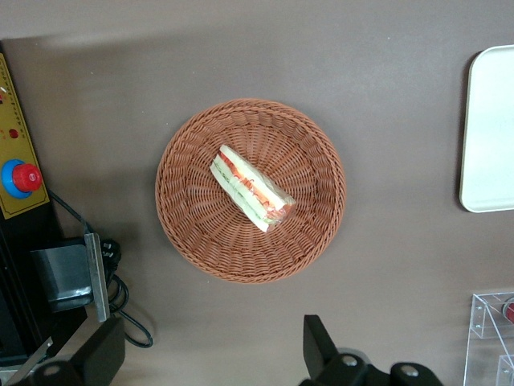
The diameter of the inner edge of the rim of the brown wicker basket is 10.7 in.
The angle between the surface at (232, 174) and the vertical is 43 deg.
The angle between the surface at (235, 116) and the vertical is 29 deg.
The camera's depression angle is 76 deg.
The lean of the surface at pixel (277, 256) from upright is 38 deg.
